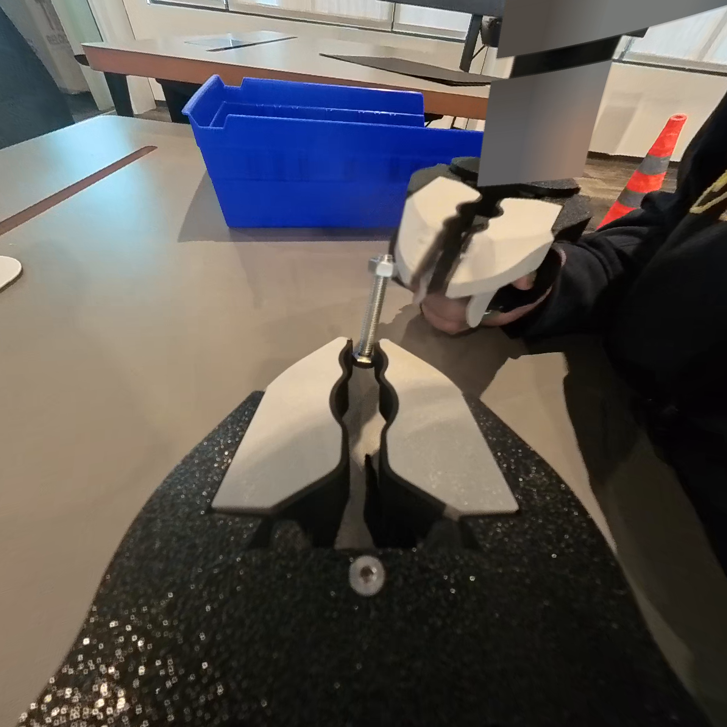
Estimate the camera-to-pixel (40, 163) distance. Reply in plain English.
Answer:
The camera is separated from pixel (40, 163) by 41.4 cm.
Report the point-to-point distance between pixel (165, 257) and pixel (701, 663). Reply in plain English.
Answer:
The straight-line distance between pixel (165, 257) and pixel (701, 663) is 43.5 cm.
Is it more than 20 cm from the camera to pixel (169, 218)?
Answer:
Yes
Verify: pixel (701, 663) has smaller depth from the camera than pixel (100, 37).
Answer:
Yes
